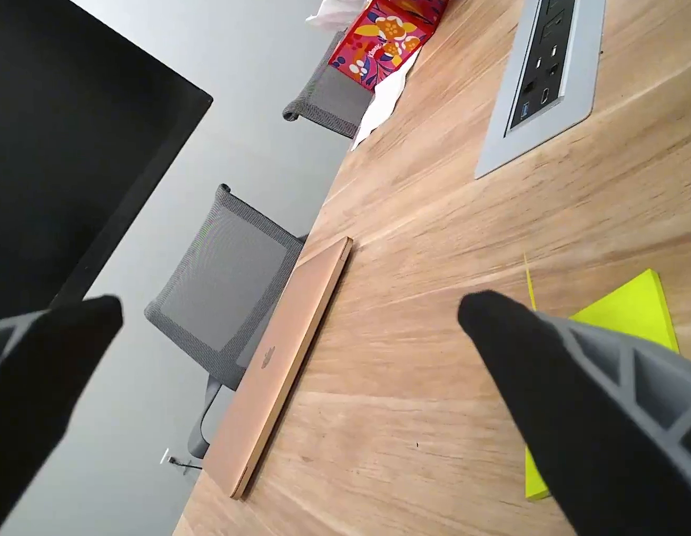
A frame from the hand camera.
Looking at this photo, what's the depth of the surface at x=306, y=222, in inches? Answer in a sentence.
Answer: Looking through the camera, the surface at x=306, y=222 is about 109.5 inches away.
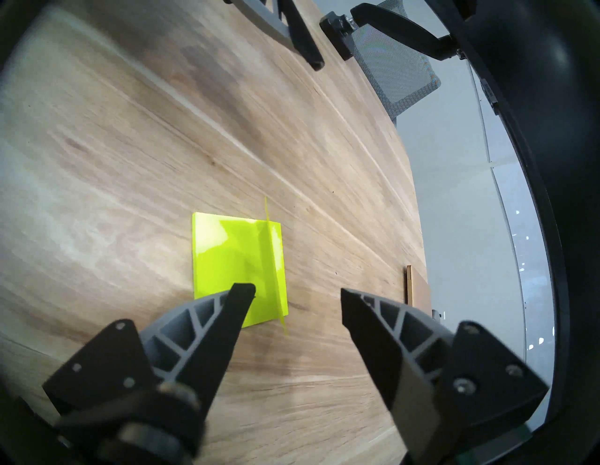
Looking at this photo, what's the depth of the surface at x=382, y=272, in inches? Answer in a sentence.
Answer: Looking through the camera, the surface at x=382, y=272 is about 14.3 inches away.
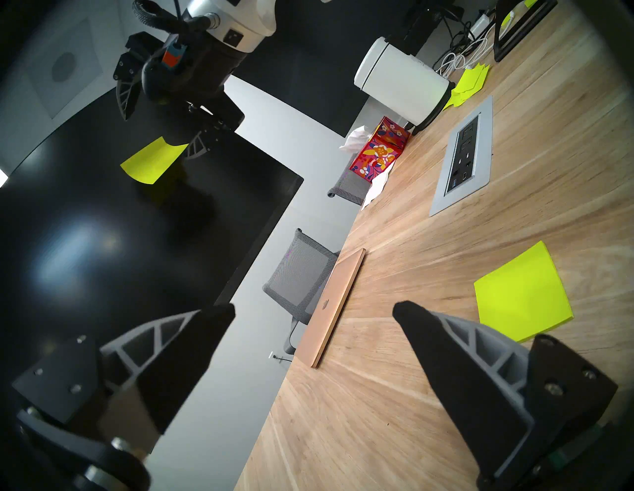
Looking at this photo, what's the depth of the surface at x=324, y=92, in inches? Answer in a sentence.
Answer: Looking through the camera, the surface at x=324, y=92 is about 49.6 inches away.
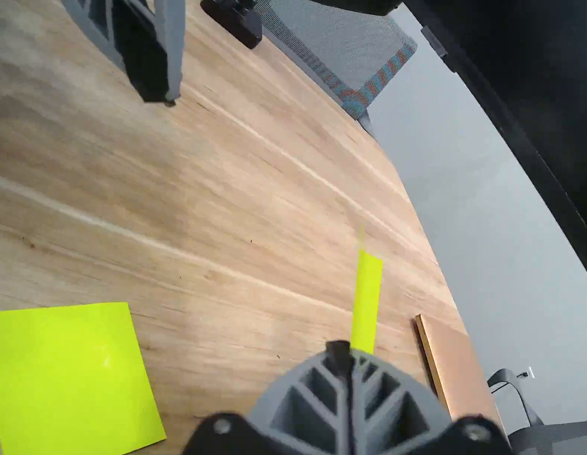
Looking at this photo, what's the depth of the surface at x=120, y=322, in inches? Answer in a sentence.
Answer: Looking through the camera, the surface at x=120, y=322 is about 7.8 inches away.
